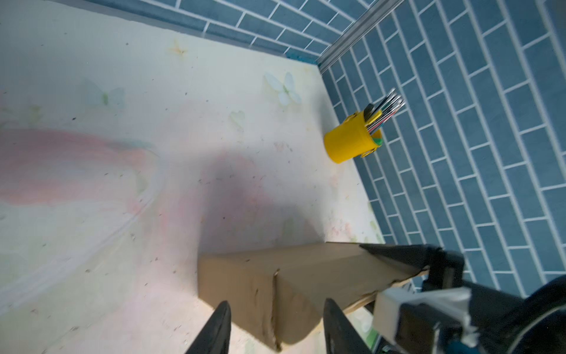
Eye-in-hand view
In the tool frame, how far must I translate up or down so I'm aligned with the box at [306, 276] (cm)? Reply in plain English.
The up/down move of the end effector in its own frame that lines it up with the box at [306, 276] is 3.8 cm down.
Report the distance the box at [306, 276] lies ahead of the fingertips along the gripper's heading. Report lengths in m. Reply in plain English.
Measured along the approach axis, the fingertips are short of the box at [306, 276] by 0.051 m.
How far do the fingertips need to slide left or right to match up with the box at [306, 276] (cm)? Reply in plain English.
Centering the tool tip on the box at [306, 276] calls for a sideways translation of 2.6 cm right.
